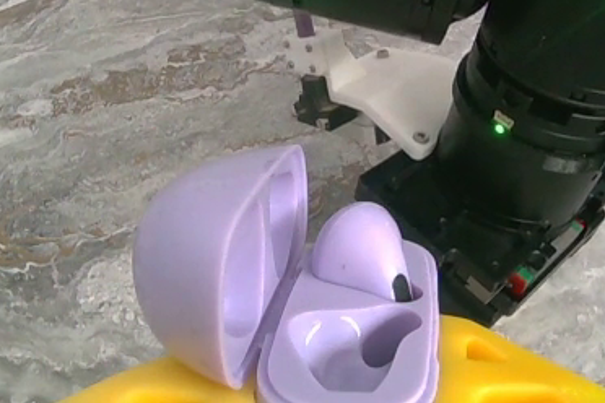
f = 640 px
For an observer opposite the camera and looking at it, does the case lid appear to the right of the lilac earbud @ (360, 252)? yes
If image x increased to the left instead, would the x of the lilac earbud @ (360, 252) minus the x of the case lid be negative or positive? negative
